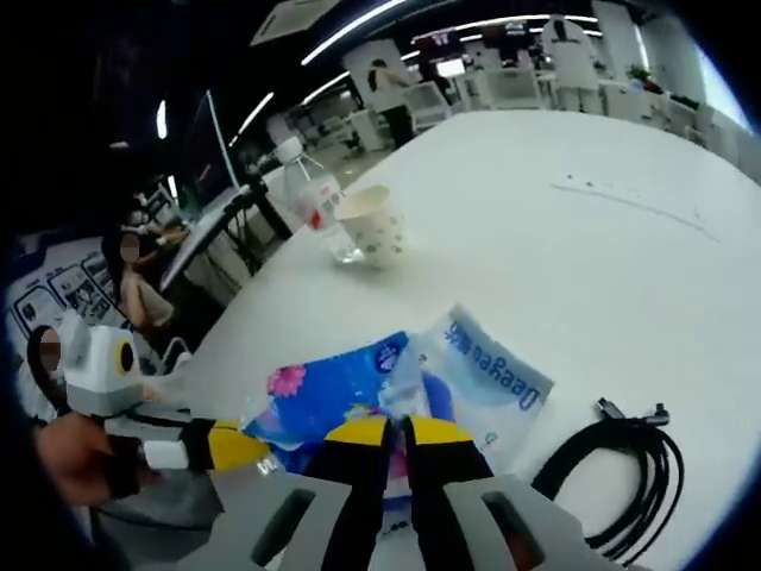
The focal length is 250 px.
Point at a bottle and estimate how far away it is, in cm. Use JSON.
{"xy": [310, 187], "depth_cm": 25.7}
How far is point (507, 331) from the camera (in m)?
0.186
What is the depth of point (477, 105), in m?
2.311
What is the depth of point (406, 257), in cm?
29.6
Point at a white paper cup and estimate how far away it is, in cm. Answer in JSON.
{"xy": [369, 214], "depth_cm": 23.1}
